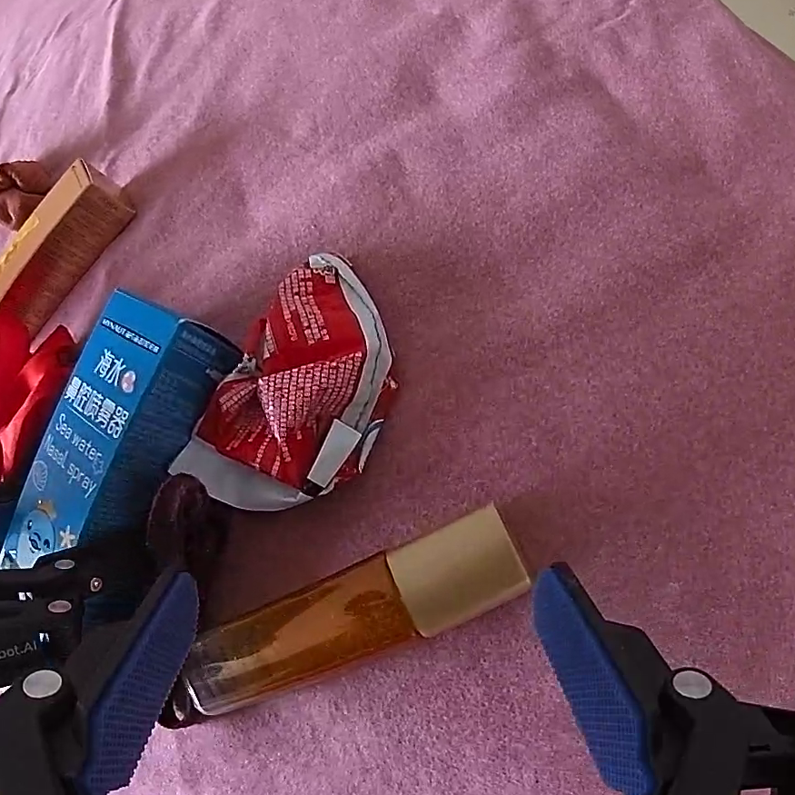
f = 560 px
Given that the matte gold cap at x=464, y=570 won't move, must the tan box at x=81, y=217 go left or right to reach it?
Right
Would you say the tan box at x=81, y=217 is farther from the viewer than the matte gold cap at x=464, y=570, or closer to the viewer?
Farther
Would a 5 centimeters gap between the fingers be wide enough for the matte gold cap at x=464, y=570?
Yes
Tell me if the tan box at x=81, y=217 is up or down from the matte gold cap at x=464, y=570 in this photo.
Up
